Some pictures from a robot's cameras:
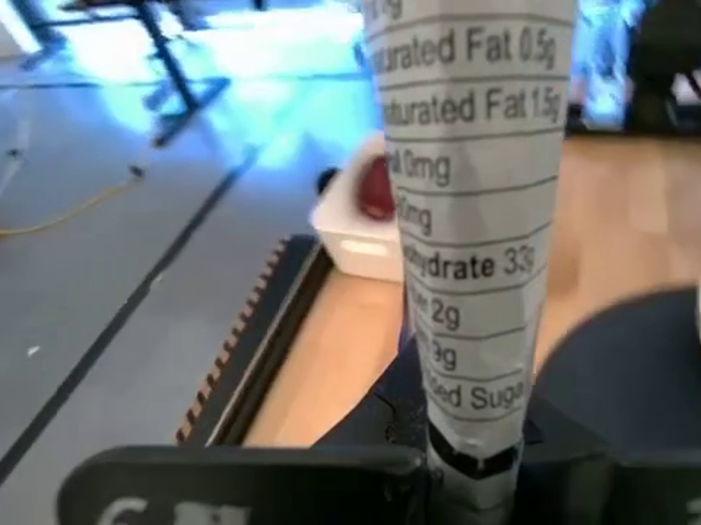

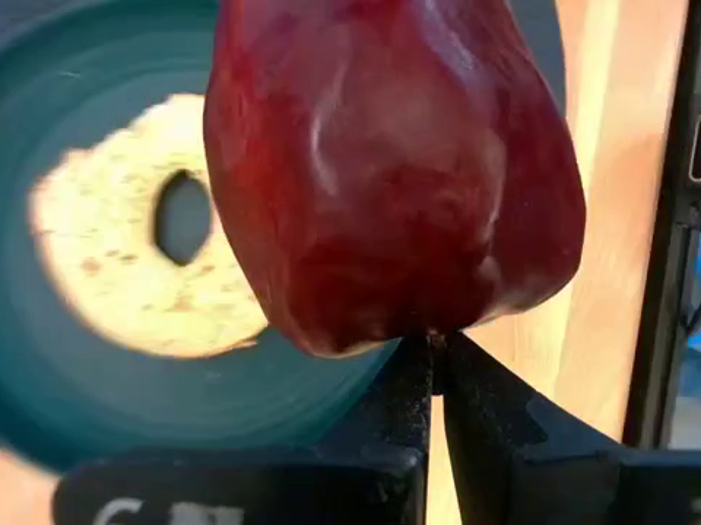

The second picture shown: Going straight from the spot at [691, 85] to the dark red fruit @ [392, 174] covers 0.31 m.
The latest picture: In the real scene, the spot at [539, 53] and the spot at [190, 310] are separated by 0.23 m, point to point.
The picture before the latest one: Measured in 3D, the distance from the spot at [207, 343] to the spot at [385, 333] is 1.36 m.
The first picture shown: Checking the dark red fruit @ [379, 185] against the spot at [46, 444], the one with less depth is the dark red fruit @ [379, 185].
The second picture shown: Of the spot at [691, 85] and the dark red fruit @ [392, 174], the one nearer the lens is the dark red fruit @ [392, 174].
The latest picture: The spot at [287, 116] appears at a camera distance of 0.08 m.
